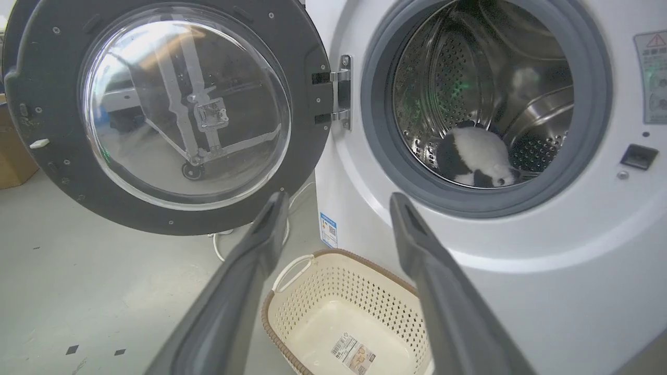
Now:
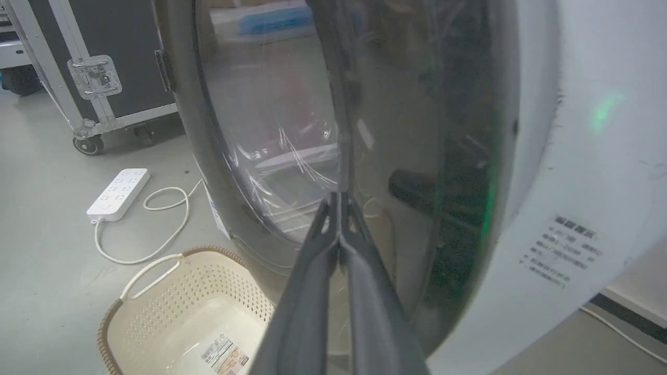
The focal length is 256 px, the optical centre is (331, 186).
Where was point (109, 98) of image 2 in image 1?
[218, 130]
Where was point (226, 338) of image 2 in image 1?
[350, 337]
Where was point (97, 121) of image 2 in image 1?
[208, 150]
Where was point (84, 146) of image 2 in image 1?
[191, 172]
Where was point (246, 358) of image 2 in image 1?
[373, 355]
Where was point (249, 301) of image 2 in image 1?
[367, 302]
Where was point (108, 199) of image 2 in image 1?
hidden
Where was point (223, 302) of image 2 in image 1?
[339, 304]
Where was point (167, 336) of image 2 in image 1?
[296, 332]
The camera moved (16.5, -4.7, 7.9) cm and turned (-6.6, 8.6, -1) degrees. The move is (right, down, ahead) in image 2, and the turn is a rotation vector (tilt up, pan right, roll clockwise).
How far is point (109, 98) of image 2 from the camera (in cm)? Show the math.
In image 1: (218, 130)
Lens distortion: too large to triangulate
Depth ≈ 86.9 cm
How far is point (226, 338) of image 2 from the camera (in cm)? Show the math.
In image 1: (350, 337)
Lens distortion: small
With the camera's turn undone = (350, 337) rotated by (6.6, -8.6, 1) degrees = (309, 300)
Disparity in x = 309 - 226 = 83 px
Pixels from centre = 309 - 331 = -22 px
Depth = (focal length × move right - pixels from centre × move ahead) / disparity = (256 × 16.5 - (-22) × 7.9) / 83 = (4224 - (-173.8)) / 83 = 4397.8 / 83 = 53.0 cm
